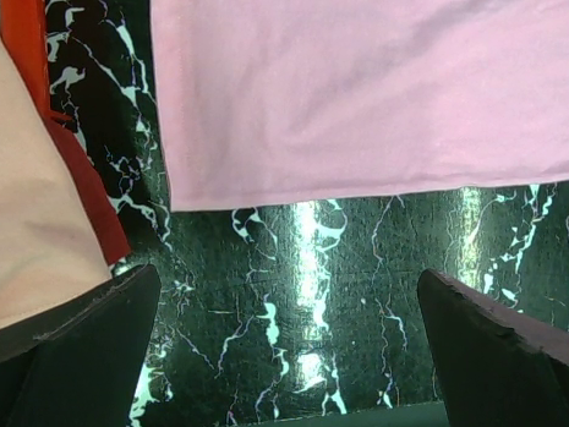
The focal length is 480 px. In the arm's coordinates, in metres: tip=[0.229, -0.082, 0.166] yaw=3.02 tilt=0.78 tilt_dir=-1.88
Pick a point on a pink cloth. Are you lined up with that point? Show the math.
Pink cloth: pixel (339, 59)
Going straight down, the gripper lands at: (245, 223)
Error right in the image ~ 0.058 m
Error up in the image ~ 0.104 m
Image right, in the arm's axes = (cos(yaw), sin(yaw)) = (cos(3.02), sin(3.02)) = (-0.993, 0.121)
Image up, in the arm's axes = (-sin(yaw), cos(yaw)) = (-0.121, -0.993)
Move = error right * image right + error up * image up = 0.058 * (-0.993, 0.121) + 0.104 * (-0.121, -0.993) = (-0.070, -0.096) m
Goal = tip + move = (0.229, -0.082) + (-0.070, -0.096) = (0.159, -0.178) m
Distance to move = sqrt((-0.070)**2 + (-0.096)**2) = 0.119 m
Lined up (within 0.02 m)? 0.119 >= 0.02, so no
